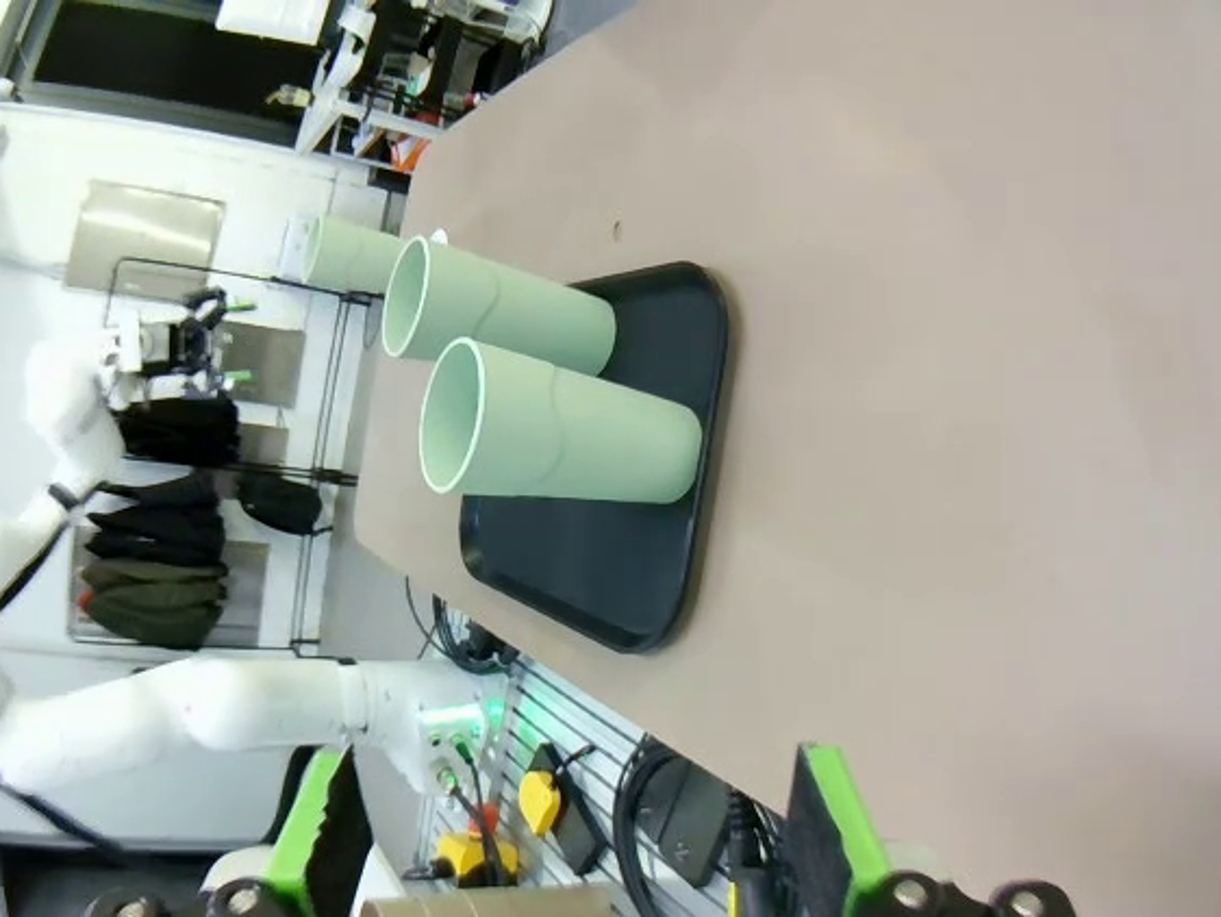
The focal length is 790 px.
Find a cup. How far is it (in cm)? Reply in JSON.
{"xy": [513, 424], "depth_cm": 40.4}
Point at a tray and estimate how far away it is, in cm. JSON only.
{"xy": [605, 570], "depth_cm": 56.6}
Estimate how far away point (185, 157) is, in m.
3.611
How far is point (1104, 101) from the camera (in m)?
0.253
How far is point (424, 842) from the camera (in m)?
1.142
